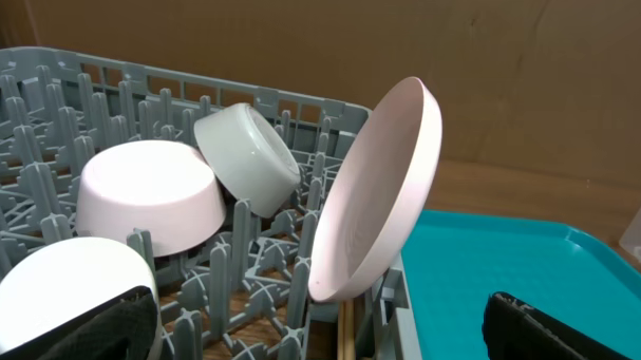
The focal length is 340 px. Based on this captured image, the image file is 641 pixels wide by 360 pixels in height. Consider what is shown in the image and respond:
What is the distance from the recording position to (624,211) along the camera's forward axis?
0.56m

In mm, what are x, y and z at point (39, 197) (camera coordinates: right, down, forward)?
(-217, 14, 263)

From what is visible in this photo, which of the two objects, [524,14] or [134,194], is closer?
[134,194]

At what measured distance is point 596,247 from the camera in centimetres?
43.2

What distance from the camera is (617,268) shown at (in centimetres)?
40.5

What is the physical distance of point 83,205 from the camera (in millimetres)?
244

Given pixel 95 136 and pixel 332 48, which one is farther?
pixel 332 48

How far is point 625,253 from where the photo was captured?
453mm

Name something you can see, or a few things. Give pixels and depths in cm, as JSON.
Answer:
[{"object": "teal tray", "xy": [510, 269], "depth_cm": 38.3}]

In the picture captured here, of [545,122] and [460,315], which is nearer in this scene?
[460,315]

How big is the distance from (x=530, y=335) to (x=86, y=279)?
159 millimetres

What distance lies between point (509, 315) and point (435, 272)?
291mm

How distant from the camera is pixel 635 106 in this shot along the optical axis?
584 millimetres

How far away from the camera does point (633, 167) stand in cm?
64.7

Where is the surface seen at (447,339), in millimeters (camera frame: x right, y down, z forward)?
(108, 135, 287)

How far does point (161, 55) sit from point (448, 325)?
0.56 meters

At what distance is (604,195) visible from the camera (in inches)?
23.85

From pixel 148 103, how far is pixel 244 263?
0.846ft
